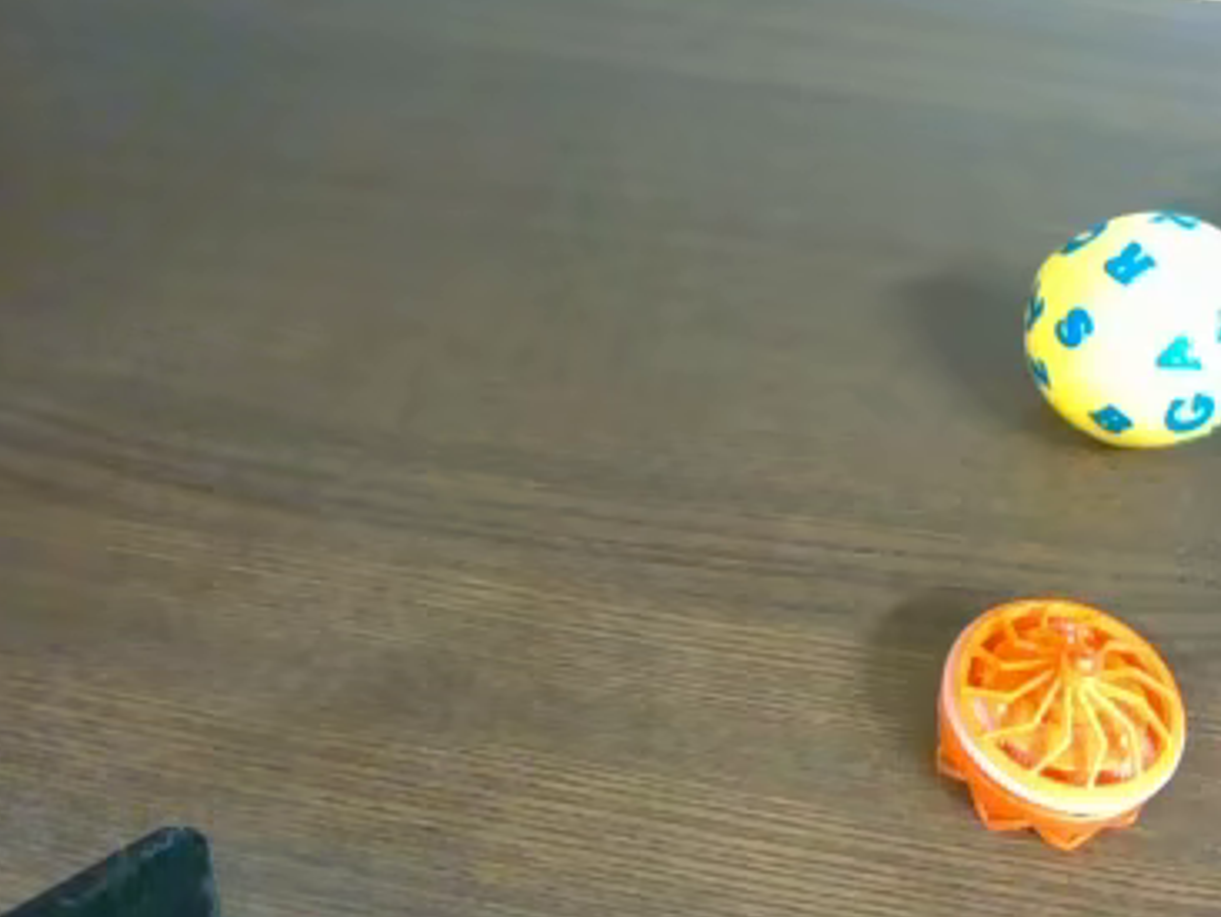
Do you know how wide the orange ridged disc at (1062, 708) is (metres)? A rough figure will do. I'd estimate 0.05 metres.
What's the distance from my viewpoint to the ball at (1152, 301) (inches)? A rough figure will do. It's 11 inches away.
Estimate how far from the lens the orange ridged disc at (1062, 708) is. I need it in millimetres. Close to 229 millimetres.
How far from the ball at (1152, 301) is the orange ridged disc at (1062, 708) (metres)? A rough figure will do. approx 0.11 metres
